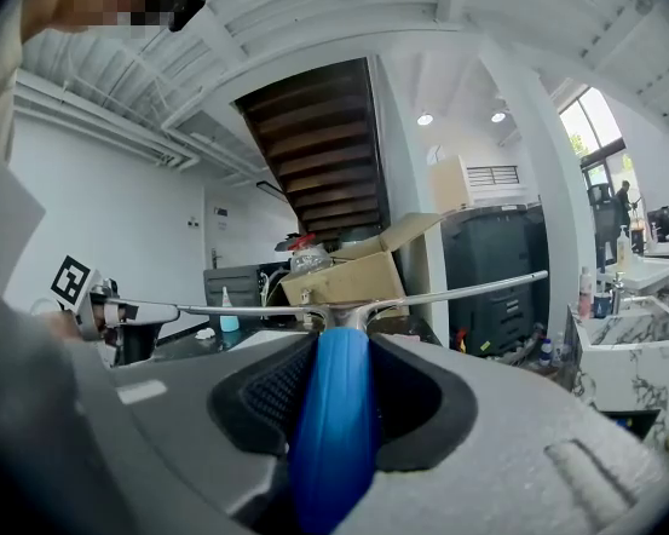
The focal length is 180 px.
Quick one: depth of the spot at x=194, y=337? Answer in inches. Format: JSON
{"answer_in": 27.2}
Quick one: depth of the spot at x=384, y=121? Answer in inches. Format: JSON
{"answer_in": 55.4}
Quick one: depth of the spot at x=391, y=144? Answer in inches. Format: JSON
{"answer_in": 52.9}
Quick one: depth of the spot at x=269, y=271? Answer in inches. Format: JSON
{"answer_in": 44.7}
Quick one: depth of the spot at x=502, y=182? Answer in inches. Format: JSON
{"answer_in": 133.6}
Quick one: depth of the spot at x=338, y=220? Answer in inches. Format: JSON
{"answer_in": 106.3}
